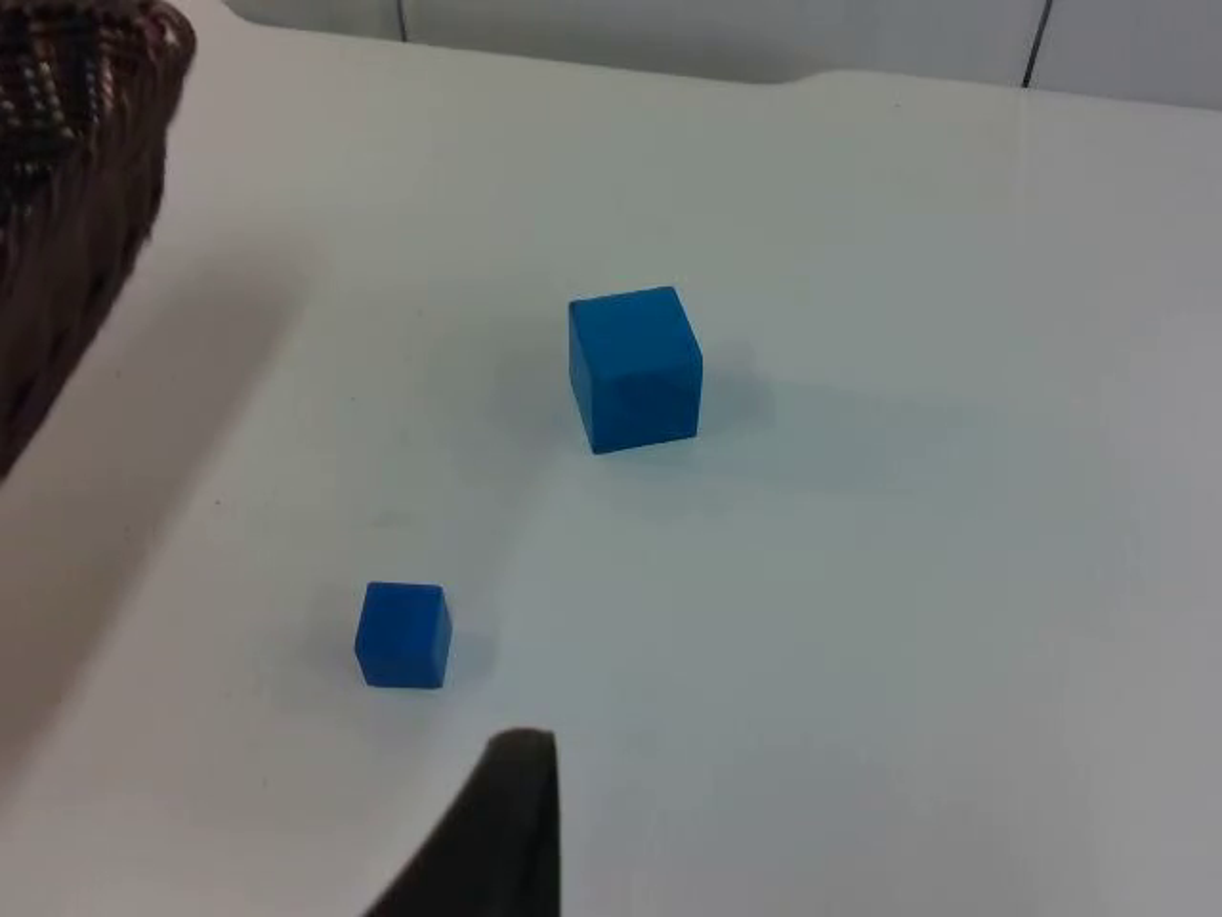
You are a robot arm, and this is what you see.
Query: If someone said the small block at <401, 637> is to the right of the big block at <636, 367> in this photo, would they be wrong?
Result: yes
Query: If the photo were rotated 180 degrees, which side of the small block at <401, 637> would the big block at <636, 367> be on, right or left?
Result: left
